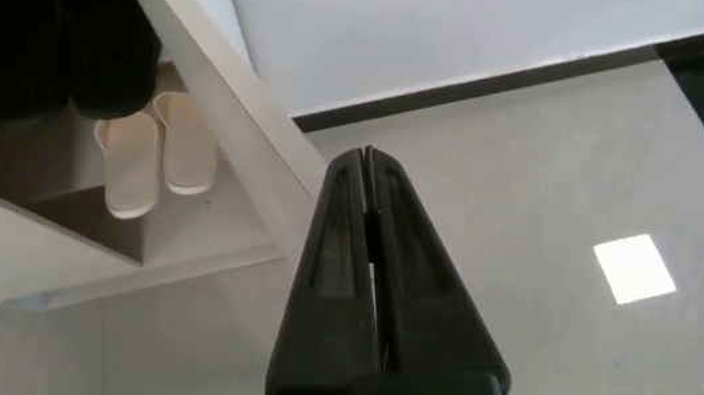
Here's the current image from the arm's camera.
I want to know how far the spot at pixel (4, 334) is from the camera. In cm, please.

Depth: 87.3 cm.

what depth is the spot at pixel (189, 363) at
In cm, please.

That's 85.3 cm.

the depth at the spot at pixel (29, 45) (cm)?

Its depth is about 40.4 cm.

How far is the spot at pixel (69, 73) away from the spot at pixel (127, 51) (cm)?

6.1 cm or so.

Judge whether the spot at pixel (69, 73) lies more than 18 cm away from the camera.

Yes.

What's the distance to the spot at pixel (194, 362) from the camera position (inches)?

It's about 33.6 in away.

